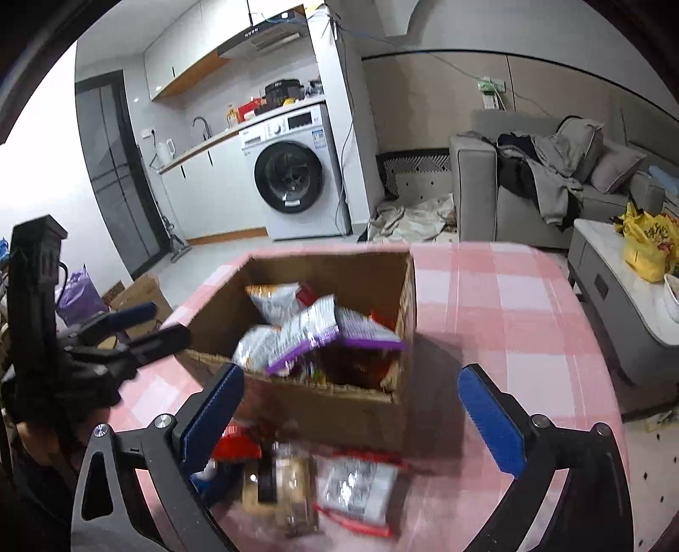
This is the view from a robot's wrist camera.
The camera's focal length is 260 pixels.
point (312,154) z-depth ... 155.0 cm
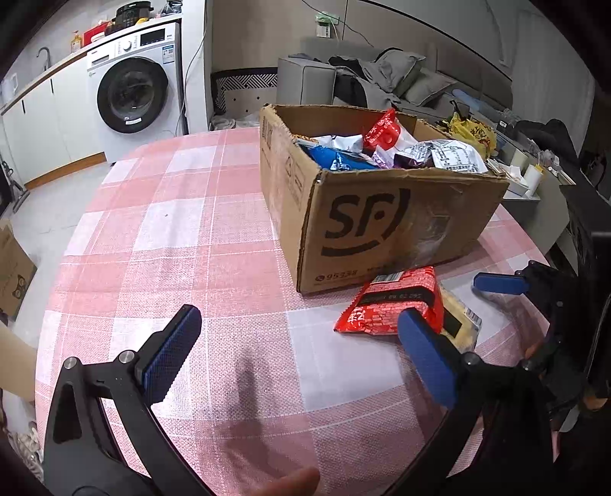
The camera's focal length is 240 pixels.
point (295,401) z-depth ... 14.6 cm
